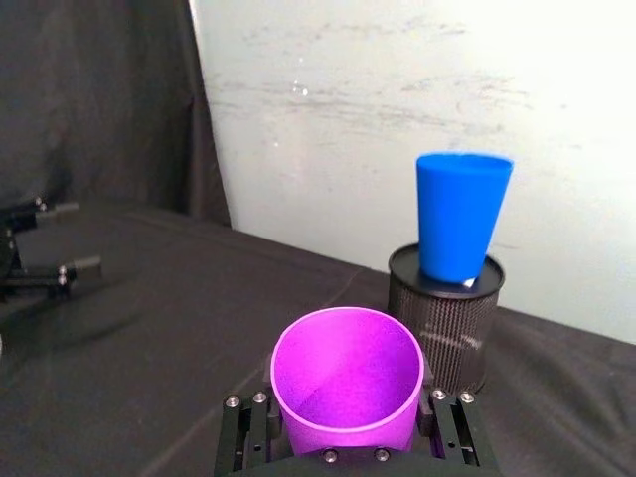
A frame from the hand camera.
Along whichever side is longest, how long is the blue cup at 460,186, in inches? Just the number. Answer: 3.8
Which is farther from the spot the photo was taken from, the purple cup at 348,365 or the blue cup at 460,186? Answer: blue cup
Could you tell me the width of the blue cup at 460,186, in inches? Just the number. Answer: 2.0
